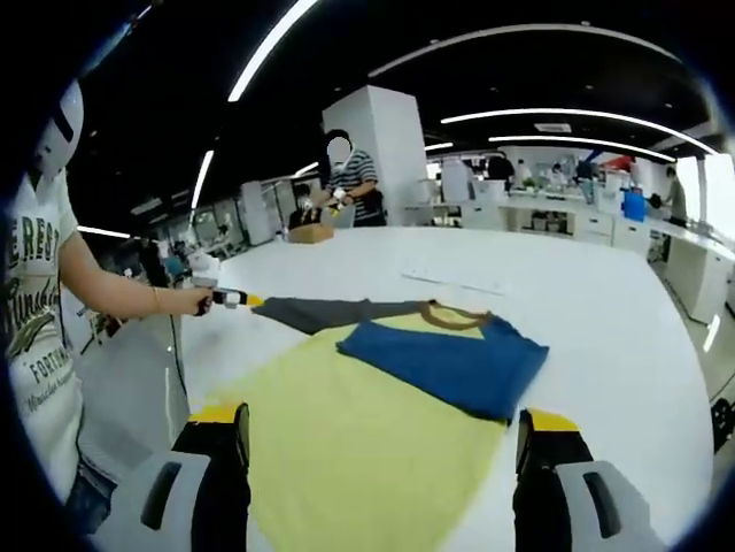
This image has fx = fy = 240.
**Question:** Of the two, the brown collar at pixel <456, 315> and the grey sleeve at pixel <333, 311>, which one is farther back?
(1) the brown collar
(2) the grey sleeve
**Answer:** (2)

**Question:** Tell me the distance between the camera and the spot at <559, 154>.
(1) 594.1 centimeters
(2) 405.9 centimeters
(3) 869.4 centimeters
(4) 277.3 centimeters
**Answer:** (2)

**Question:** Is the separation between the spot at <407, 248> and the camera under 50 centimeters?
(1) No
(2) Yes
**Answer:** (1)

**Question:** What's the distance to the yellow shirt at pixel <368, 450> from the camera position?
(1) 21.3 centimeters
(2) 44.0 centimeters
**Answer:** (1)

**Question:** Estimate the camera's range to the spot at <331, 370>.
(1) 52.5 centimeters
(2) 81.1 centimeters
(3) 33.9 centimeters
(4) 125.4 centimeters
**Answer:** (3)

